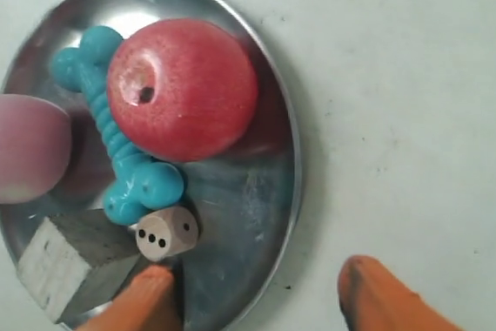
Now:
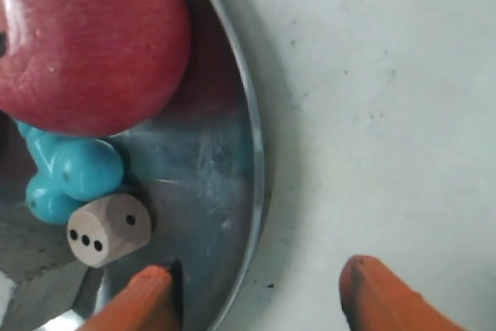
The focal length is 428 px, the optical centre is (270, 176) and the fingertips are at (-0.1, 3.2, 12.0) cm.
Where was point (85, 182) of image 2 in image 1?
[157, 195]
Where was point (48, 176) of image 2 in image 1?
[126, 187]
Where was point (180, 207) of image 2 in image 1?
[223, 221]
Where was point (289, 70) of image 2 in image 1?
[322, 131]
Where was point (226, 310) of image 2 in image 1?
[253, 305]
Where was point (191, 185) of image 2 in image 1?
[236, 205]
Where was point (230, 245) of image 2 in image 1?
[261, 252]
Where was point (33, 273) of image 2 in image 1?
[102, 261]
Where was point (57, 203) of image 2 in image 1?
[128, 208]
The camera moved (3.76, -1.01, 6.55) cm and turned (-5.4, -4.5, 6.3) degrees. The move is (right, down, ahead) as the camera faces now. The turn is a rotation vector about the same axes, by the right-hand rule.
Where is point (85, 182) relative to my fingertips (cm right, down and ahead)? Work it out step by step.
In image 1: (157, 195)
Lens distortion: small
With the camera's turn undone = (157, 195) rotated by (5.4, 4.5, -6.3) degrees = (193, 165)
Disparity in x = 193 - 85 = 108 px
Pixels from centre = 193 - 270 = -77 px
Depth = (focal length * move right - pixels from centre * move ahead) / disparity = (428 * 3.76 - (-77) * 6.55) / 108 = (1609.28 - (-504.35)) / 108 = 2113.63 / 108 = 19.6 cm
Right of the camera = (x - centre x) * depth / focal length = (85 - 270) * 19.6 / 428 = -8.5 cm
Down from the camera = (y - centre y) * depth / focal length = (182 - 176) * 19.6 / 428 = 0.3 cm
Offset = (right, down, depth) - fingertips = (-8.5, 0.3, 19.6) - (-0.1, 3.2, 12.0) = (-8.4, -2.9, 7.6) cm
Between the fingers? no
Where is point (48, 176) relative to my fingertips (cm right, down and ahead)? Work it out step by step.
In image 1: (126, 187)
Lens distortion: small
With the camera's turn undone = (126, 187) rotated by (5.4, 4.5, -6.3) degrees = (162, 160)
Disparity in x = 162 - 48 = 114 px
Pixels from centre = 162 - 270 = -108 px
Depth = (focal length * move right - pixels from centre * move ahead) / disparity = (428 * 3.76 - (-108) * 6.55) / 114 = (1609.28 - (-707.4)) / 114 = 2316.68 / 114 = 20.3 cm
Right of the camera = (x - centre x) * depth / focal length = (48 - 270) * 20.3 / 428 = -10.5 cm
Down from the camera = (y - centre y) * depth / focal length = (176 - 176) * 20.3 / 428 = 0.0 cm
Offset = (right, down, depth) - fingertips = (-10.5, 0.0, 20.3) - (-0.1, 3.2, 12.0) = (-10.4, -3.2, 8.3) cm
Between the fingers? no
